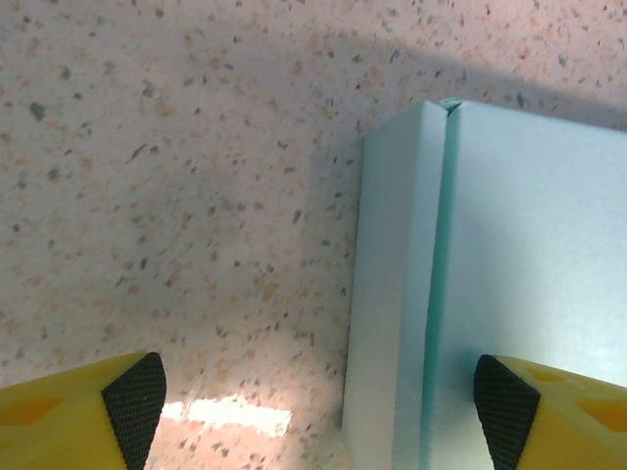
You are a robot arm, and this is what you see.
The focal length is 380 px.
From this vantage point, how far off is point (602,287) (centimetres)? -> 10.1 centimetres
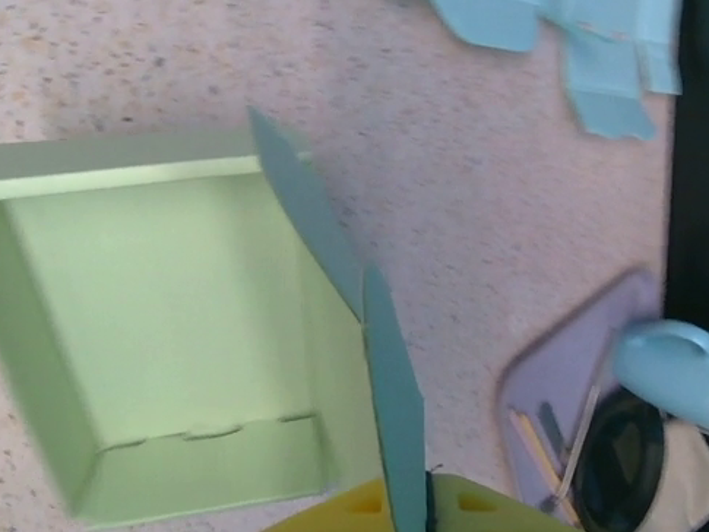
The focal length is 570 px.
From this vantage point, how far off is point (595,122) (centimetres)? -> 42.7 centimetres
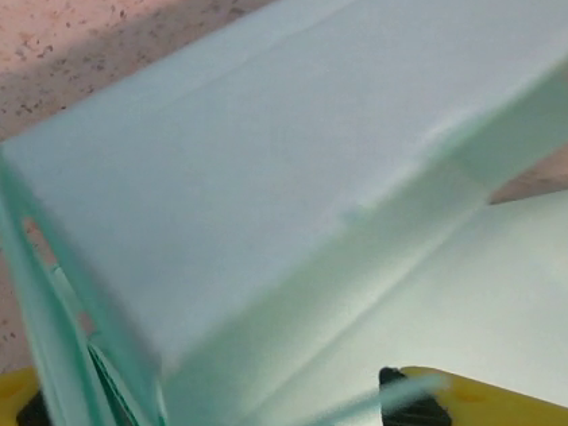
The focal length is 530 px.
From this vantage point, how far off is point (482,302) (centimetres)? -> 19.3 centimetres
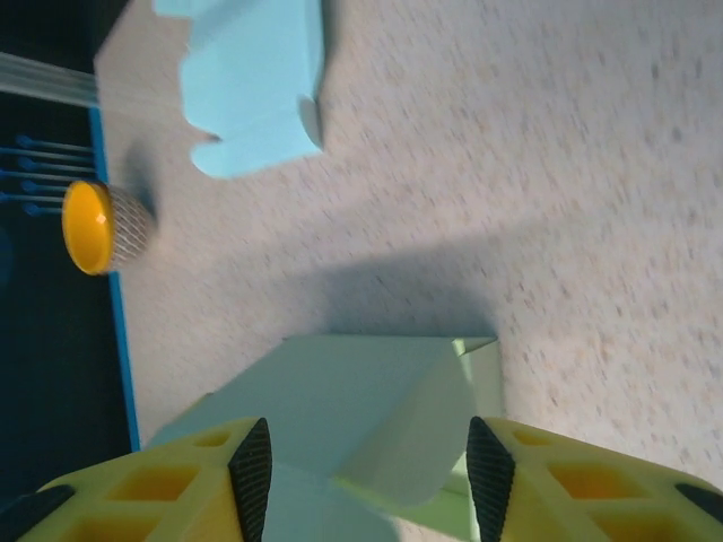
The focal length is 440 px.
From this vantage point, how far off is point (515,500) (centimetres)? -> 6.8 centimetres
